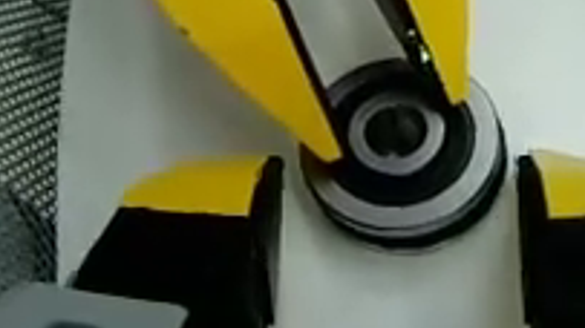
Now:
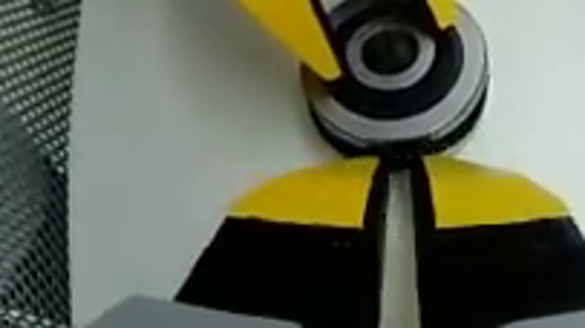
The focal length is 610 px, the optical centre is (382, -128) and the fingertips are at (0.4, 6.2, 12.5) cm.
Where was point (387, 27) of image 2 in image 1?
[392, 103]
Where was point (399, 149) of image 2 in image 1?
[407, 237]
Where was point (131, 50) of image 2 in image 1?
[119, 123]
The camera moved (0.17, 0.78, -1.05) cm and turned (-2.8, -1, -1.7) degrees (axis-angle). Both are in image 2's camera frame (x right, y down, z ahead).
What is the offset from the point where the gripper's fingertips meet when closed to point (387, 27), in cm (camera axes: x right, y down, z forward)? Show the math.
Same point in image 1: (392, 103)
Lens distortion: too large to triangulate
Depth ≈ 13.2 cm
Right of the camera = (x - centre x) × depth / focal length = (387 - 382) × 13.2 / 610 = 0.1 cm
Down from the camera = (y - centre y) × depth / focal length = (27 - (-128)) × 13.2 / 610 = 3.4 cm
From the fingertips = (right, down, depth) - fingertips = (0.1, 3.4, 13.2) - (0.4, 6.2, 12.5) = (-0.3, -2.8, 0.7) cm
Would the fingertips close on that exact spot? no
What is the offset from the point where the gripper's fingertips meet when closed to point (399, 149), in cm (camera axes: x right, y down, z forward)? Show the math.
Same point in image 1: (407, 237)
Lens distortion: too large to triangulate
Depth ≈ 11.8 cm
Right of the camera ≈ 0.3 cm
Down from the camera ≈ 5.8 cm
From the fingertips = (right, down, depth) - fingertips = (0.3, 5.8, 11.8) - (0.4, 6.2, 12.5) = (-0.1, -0.4, -0.7) cm
Would the fingertips close on that exact spot? yes
